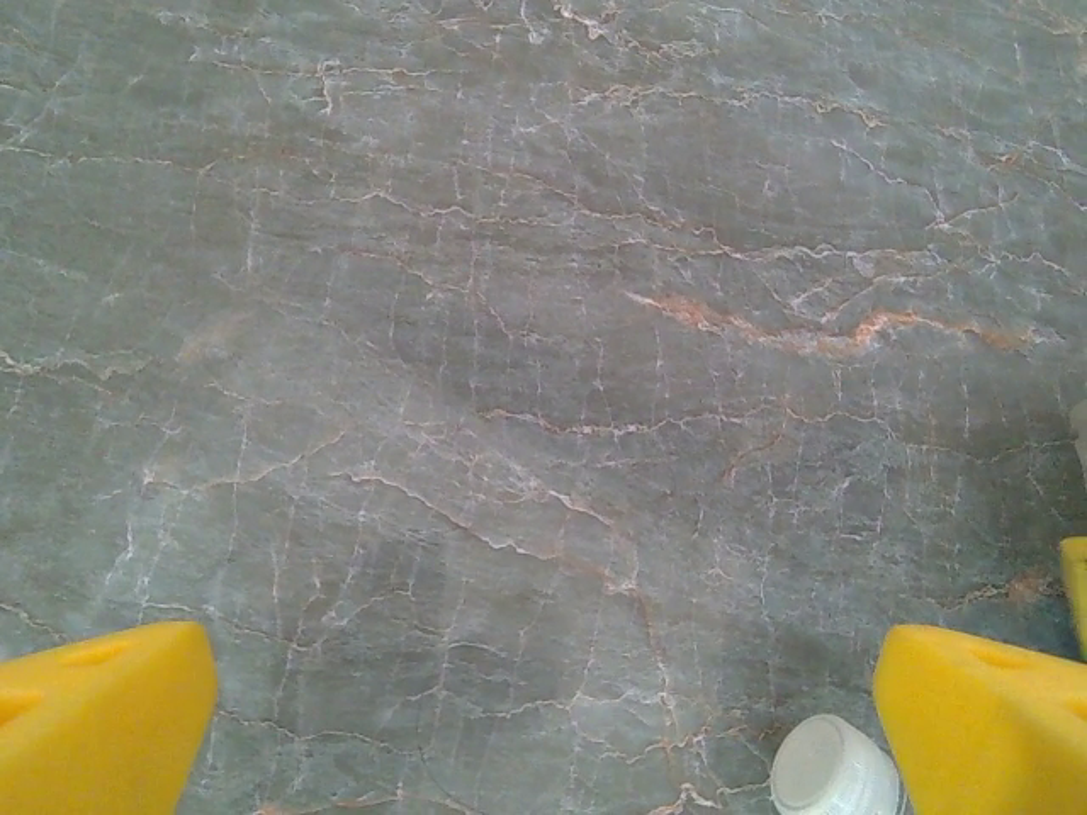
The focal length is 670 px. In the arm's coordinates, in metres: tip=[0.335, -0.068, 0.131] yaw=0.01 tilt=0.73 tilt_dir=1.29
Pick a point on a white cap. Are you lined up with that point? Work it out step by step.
White cap: at (827, 771)
Going straight down, the gripper lands at: (454, 612)
Gap right in the picture ≈ 0.097 m
Gap up in the picture ≈ -0.042 m
Picture right, in the arm's axes = (cos(yaw), sin(yaw)) = (cos(0.01), sin(0.01)) = (1.000, 0.010)
Picture up, in the arm's axes = (-sin(yaw), cos(yaw)) = (-0.010, 1.000)
Move = gap right × picture right + gap up × picture up = 0.097 × (1.000, 0.010) + (-0.042) × (-0.010, 1.000) = (0.097, -0.041) m
Goal = tip + move = (0.335, -0.068) + (0.097, -0.041) = (0.432, -0.109) m
Length of the move = √(0.097² + (-0.041)²) = 0.105 m
Lined up (within 0.02 m)? 0.105 ≥ 0.02, so no
